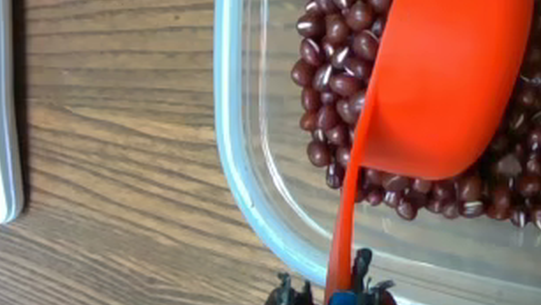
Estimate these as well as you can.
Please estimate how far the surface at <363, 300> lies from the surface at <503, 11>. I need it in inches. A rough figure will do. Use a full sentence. In the real scene, the surface at <363, 300> and the surface at <503, 11> are separated by 3 in, point to point.
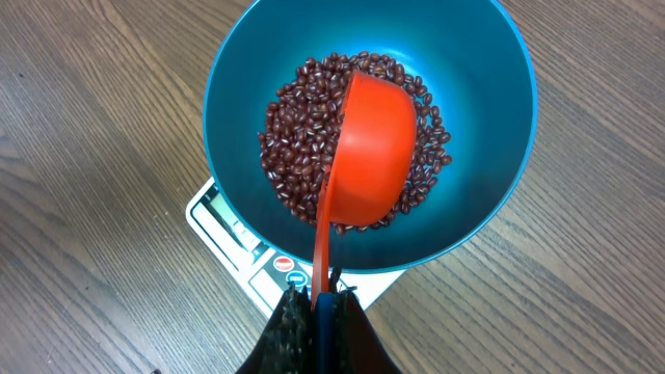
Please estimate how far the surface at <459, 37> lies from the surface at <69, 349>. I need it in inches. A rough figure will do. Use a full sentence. In the real scene, the surface at <459, 37> and the surface at <69, 349> are separated by 15 in, point to point.
